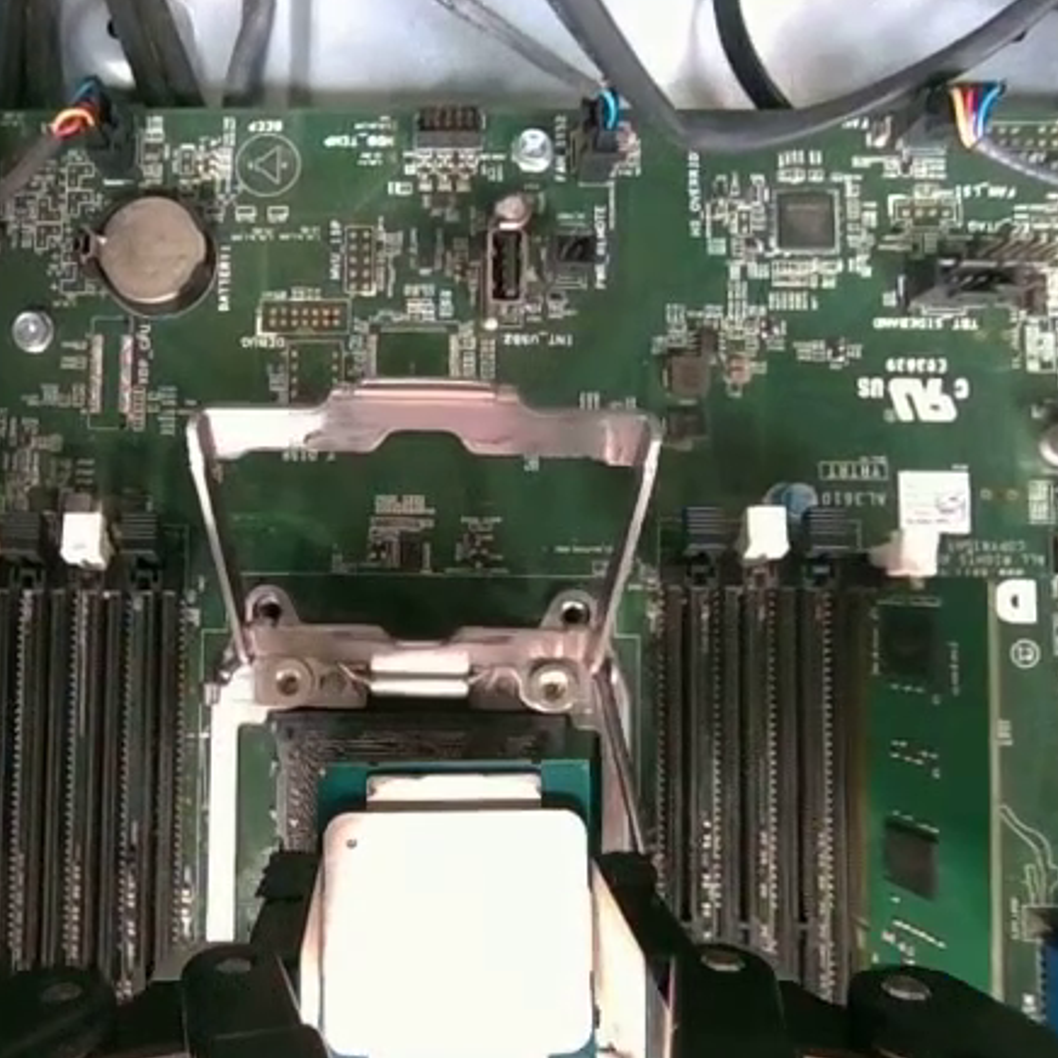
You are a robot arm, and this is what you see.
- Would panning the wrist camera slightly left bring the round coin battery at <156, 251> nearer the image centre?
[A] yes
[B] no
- A
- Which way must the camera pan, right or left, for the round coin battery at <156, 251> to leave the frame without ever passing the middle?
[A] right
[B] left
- A
